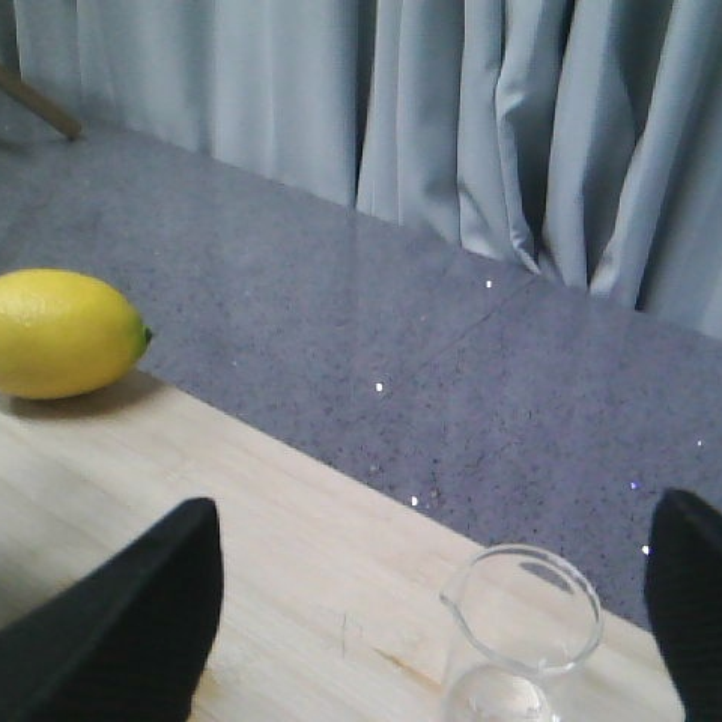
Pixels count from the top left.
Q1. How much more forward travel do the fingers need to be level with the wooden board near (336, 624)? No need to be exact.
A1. around 14 cm

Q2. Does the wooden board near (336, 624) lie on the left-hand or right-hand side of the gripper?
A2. left

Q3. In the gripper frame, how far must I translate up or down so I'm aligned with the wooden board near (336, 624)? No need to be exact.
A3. 13 cm down

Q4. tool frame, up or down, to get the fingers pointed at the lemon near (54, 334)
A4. down

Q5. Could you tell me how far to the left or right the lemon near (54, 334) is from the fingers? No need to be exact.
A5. 18 cm left

